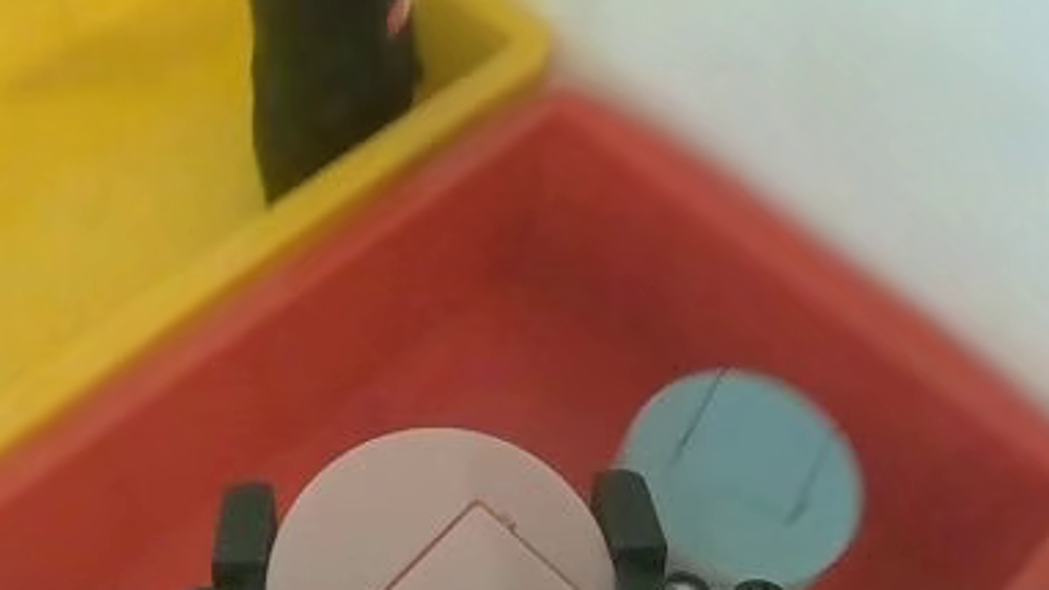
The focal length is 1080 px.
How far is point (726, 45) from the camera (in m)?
0.281
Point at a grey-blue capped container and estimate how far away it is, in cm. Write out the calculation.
Position in the image: (745, 484)
Edges: (655, 395), (828, 568)
Span in pixels = sqrt((828 - 655)**2 + (568 - 395)**2) = 245 px
True span ~ 4.9 cm
Distance from the camera = focal length * true span / span in pixels = 1080 * 4.9 / 245 = 21.6 cm
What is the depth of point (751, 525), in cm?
21.9
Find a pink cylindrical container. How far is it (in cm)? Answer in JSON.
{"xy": [443, 583], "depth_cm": 15.3}
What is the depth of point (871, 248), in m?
0.279
